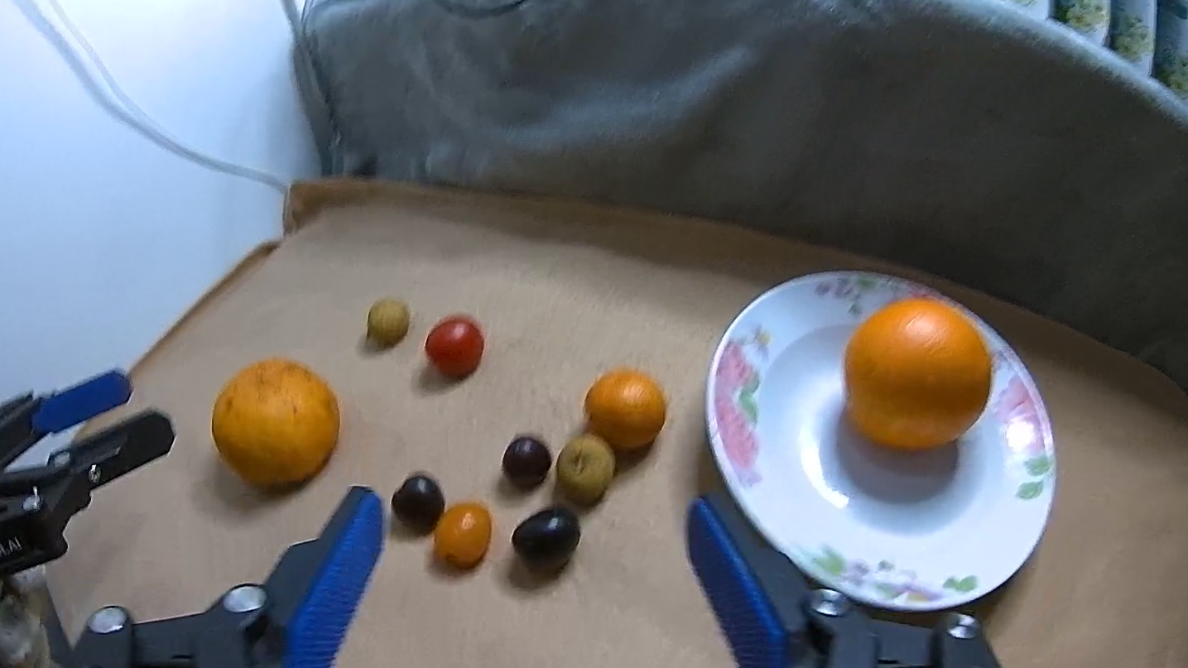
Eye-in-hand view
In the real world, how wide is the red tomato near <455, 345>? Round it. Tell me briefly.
The red tomato near <455, 345>: about 3 centimetres.

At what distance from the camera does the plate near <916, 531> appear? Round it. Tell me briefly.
Roughly 16 centimetres from the viewpoint.

